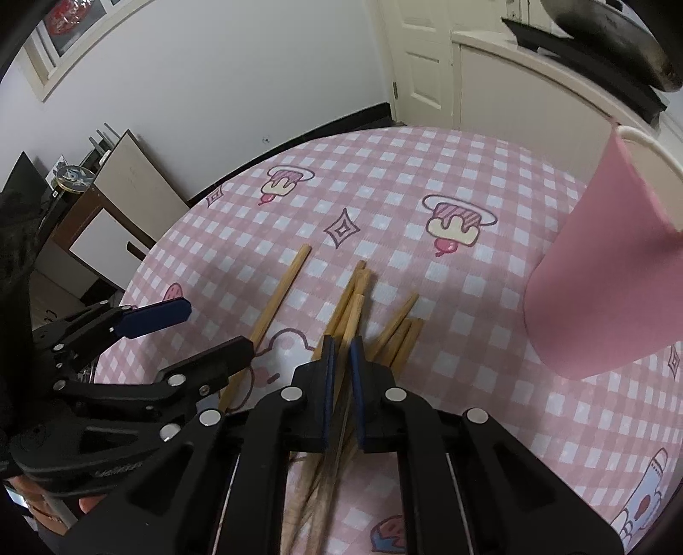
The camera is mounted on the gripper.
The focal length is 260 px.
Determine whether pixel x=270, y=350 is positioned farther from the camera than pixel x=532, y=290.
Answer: Yes.
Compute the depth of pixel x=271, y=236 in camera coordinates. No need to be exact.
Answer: About 20 cm.
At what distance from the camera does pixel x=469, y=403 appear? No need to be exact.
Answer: About 11 cm.
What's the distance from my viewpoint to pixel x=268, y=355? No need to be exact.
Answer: About 15 cm.
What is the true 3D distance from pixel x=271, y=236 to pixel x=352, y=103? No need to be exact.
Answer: About 152 cm.
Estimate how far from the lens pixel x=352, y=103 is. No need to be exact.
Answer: About 132 cm.
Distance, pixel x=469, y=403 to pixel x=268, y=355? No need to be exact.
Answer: About 12 cm.
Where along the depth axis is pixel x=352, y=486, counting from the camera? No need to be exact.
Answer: About 10 cm.
